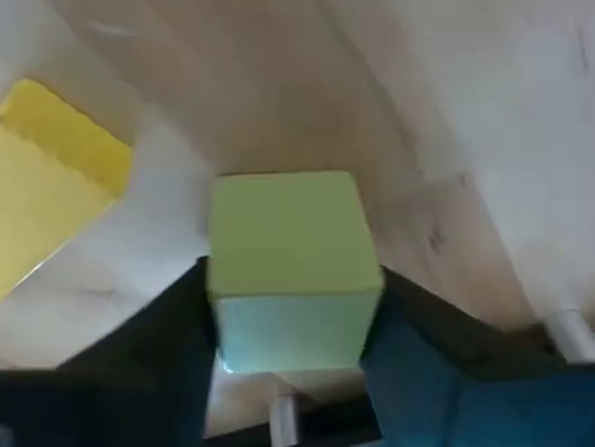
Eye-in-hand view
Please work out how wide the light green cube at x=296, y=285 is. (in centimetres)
3.1 centimetres

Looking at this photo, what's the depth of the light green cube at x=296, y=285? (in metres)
0.078 metres

